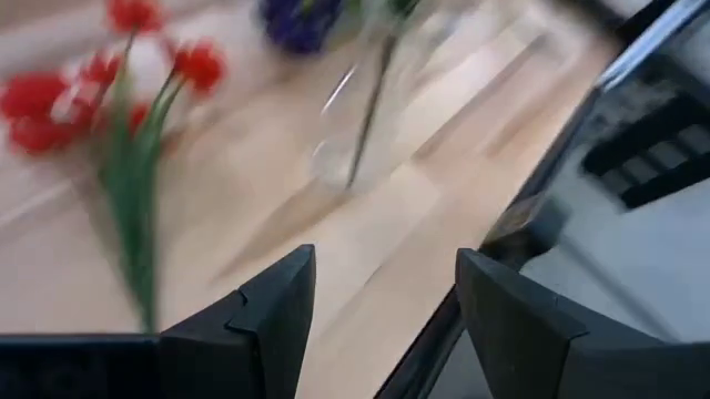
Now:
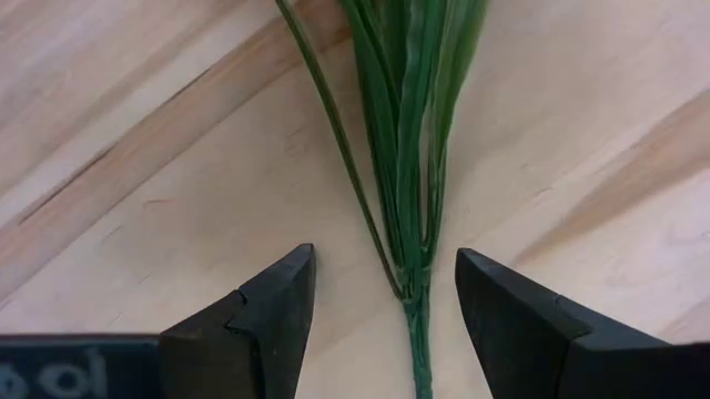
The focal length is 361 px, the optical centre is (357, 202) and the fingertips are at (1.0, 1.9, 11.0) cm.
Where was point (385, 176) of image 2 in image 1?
[129, 239]
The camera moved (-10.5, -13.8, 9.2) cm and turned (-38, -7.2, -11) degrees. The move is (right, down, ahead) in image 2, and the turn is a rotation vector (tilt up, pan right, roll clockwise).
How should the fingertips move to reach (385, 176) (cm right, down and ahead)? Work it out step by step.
In image 1: (129, 239)
Lens distortion: small
Corrected for the turn = (129, 239) rotated by (38, 7.2, 11) degrees = (171, -67)
Parallax in y = -67 − 176 = -243 px
Pixels from centre = -67 − 202 = -269 px
Depth = (focal length × move down − pixels from centre × move ahead) / parallax = (361 × (-13.8) − (-269) × 9.2) / (-243) = (-4981.8 − (-2474.8)) / (-243) = -2507 / (-243) = 10.3 cm
Right of the camera = (x − centre x) × depth / focal length = (385 − 357) × 10.3 / 361 = 0.8 cm
Down from the camera = (y − centre y) × depth / focal length = (176 − 202) × 10.3 / 361 = -0.7 cm
From the fingertips = (right, down, depth) − fingertips = (0.8, -0.7, 10.3) − (1.0, 1.9, 11.0) = (-0.2, -2.6, -0.7) cm
Between the fingers? no
